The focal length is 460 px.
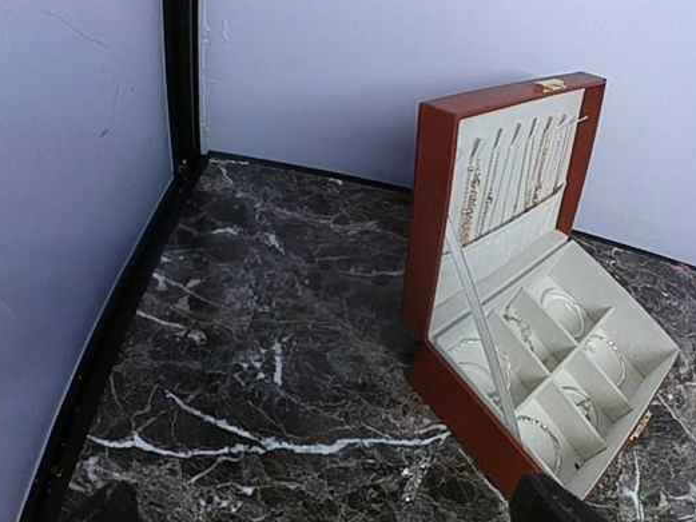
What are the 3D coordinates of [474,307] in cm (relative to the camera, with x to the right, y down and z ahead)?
(8.1, 2.9, 28.3)

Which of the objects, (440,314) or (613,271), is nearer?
(440,314)

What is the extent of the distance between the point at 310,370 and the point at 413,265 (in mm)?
126

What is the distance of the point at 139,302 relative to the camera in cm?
37.5

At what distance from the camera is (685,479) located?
344 millimetres

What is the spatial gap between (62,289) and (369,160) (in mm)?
371

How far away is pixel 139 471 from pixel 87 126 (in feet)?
0.887

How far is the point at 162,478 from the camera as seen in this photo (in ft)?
0.926

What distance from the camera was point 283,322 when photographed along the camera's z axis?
1.280 ft

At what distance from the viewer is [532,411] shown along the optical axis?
14.52 inches

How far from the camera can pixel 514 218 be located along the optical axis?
0.375 m

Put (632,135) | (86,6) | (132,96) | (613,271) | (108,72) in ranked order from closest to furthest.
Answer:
(86,6) < (108,72) < (132,96) < (632,135) < (613,271)

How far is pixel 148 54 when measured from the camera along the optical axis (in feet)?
1.281

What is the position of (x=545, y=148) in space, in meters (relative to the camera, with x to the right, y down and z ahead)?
(0.170, -0.095, 0.361)

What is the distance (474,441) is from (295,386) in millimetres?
148

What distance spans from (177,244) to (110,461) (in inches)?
8.51

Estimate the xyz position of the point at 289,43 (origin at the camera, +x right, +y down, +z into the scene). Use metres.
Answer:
(-0.060, -0.231, 0.446)

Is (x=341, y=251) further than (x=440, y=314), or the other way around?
(x=341, y=251)

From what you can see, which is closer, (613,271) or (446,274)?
(446,274)

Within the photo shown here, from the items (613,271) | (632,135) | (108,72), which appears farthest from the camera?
(613,271)

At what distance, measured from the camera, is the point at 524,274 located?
39.8 cm

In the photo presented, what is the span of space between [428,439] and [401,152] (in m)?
0.330

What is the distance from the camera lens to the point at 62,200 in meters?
0.302
